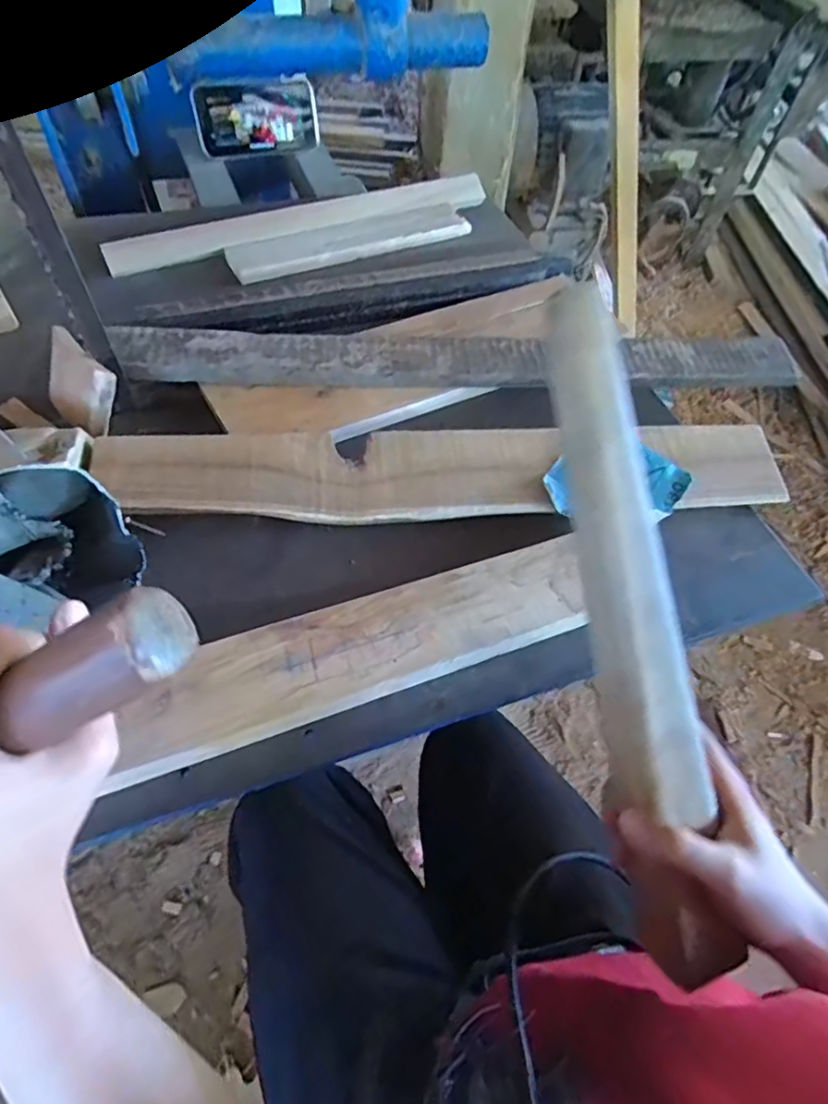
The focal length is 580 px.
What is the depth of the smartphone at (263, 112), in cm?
74.7
